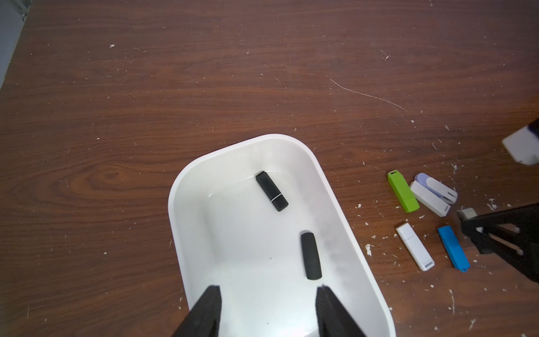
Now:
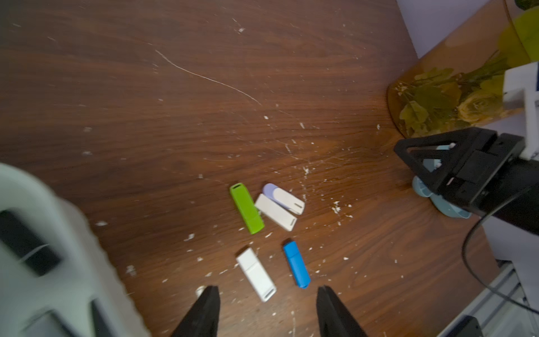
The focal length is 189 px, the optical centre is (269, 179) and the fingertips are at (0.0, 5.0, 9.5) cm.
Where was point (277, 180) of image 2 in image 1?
[427, 172]
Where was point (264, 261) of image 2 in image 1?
[420, 237]
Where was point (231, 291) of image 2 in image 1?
[392, 254]
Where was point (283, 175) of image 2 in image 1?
[432, 168]
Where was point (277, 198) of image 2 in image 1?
[430, 186]
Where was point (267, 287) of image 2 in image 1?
[426, 259]
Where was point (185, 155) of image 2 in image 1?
[352, 147]
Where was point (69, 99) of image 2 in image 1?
[286, 112]
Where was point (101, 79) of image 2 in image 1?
[301, 100]
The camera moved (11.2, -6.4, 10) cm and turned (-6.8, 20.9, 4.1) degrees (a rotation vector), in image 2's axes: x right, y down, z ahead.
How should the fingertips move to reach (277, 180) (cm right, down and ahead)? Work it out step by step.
In image 1: (427, 172)
Lens distortion: small
With the camera's turn undone = (427, 172) rotated by (6.8, -20.9, -4.1) degrees = (334, 145)
Shift in x = 334 - 277 = 57 px
Pixels from centre = 334 - 269 = 65 px
Depth = (focal length × move right - pixels from centre × move ahead) / shift = (189 × 11.2 - 65 × 10) / 57 = (2116.8 - 650) / 57 = 1466.8 / 57 = 25.7 cm
Right of the camera = (x - centre x) × depth / focal length = (277 - 269) × 25.7 / 189 = 1.1 cm
Down from the camera = (y - centre y) × depth / focal length = (180 - 179) × 25.7 / 189 = 0.1 cm
Offset = (right, down, depth) - fingertips = (1.1, 0.1, 25.7) - (0.0, 5.0, 9.5) = (1.1, -4.9, 16.2) cm
Between the fingers? no
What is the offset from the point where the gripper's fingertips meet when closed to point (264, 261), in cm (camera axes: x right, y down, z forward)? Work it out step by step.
In image 1: (420, 237)
Lens distortion: small
With the camera's turn undone = (420, 237) rotated by (6.8, -20.9, -4.1) degrees = (330, 198)
Shift in x = 330 - 264 = 66 px
Pixels from centre = 330 - 269 = 61 px
Depth = (focal length × move right - pixels from centre × move ahead) / shift = (189 × 11.2 - 61 × 10) / 66 = (2116.8 - 610) / 66 = 1506.8 / 66 = 22.8 cm
Right of the camera ≈ -0.6 cm
Down from the camera ≈ 9.3 cm
Offset = (right, down, depth) - fingertips = (-0.6, 9.3, 22.8) - (0.0, 5.0, 9.5) = (-0.6, 4.3, 13.3) cm
Between the fingers? no
